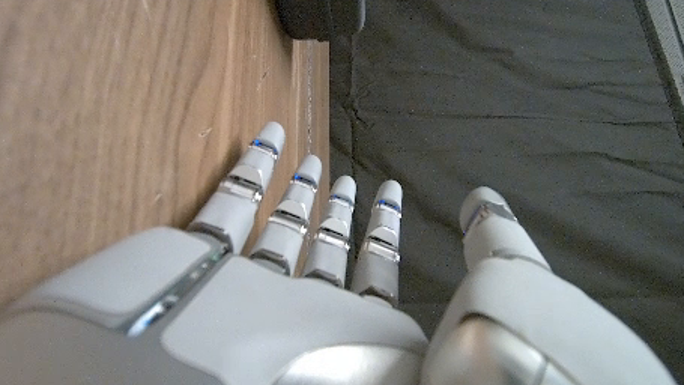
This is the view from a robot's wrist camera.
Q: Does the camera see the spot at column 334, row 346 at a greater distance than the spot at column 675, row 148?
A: no
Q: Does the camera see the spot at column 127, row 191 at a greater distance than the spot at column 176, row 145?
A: no
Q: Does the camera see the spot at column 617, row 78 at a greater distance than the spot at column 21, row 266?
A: yes
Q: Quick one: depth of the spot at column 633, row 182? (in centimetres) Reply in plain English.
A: Somewhere near 66.9 cm.
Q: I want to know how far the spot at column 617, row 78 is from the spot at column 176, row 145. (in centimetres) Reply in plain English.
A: About 95.4 cm, straight-line.
